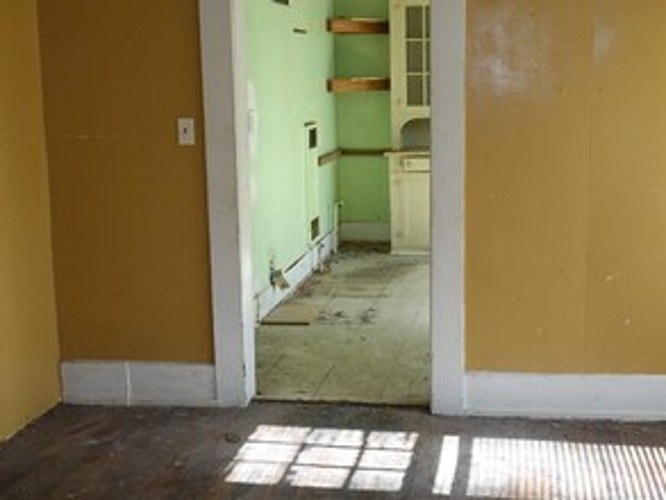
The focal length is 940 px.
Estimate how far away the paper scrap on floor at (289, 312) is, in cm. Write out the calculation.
Endpoints: (262, 317), (317, 317)
True size ≈ 36.7 cm
Apparent size = 317 - 262 = 55 px
Depth = focal length × true size / apparent size = 940 × 36.7 / 55 = 627.2 cm
